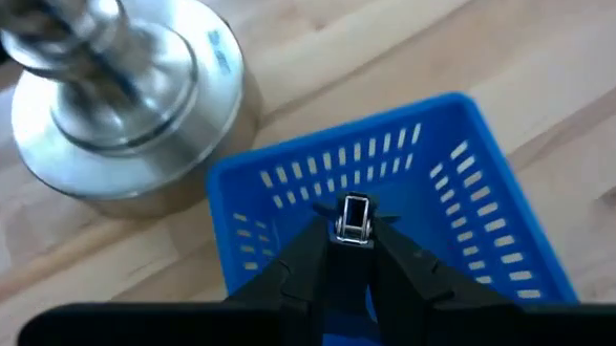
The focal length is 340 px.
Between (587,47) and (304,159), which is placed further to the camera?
(587,47)

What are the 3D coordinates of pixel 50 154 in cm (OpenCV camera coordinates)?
(-13.2, -0.9, 17.6)

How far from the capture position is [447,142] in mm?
157

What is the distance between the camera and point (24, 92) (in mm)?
186

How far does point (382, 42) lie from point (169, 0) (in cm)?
13.6

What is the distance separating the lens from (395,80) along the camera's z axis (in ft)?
0.73

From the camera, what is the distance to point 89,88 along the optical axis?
5.88 inches

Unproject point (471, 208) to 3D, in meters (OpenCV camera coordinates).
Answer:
(0.076, 0.016, 0.156)

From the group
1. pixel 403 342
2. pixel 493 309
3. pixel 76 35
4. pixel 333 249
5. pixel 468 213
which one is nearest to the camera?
pixel 493 309

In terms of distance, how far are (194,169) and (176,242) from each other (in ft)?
0.16

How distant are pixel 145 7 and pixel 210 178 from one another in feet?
0.40

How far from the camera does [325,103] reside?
22.0 centimetres

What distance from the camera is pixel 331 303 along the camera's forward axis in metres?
0.10

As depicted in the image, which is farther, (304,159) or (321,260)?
(304,159)

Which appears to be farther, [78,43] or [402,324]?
[78,43]

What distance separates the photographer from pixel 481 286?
6.2 cm

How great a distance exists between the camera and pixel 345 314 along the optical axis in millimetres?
104

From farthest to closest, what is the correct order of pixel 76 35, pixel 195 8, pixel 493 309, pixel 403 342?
pixel 195 8 → pixel 76 35 → pixel 403 342 → pixel 493 309

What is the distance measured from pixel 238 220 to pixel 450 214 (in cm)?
10.7

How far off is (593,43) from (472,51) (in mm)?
79

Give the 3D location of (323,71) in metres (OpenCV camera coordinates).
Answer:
(0.011, -0.068, 0.228)

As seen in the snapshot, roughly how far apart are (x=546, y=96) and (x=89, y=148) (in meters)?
0.27

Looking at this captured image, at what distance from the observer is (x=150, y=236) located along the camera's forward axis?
0.20 meters
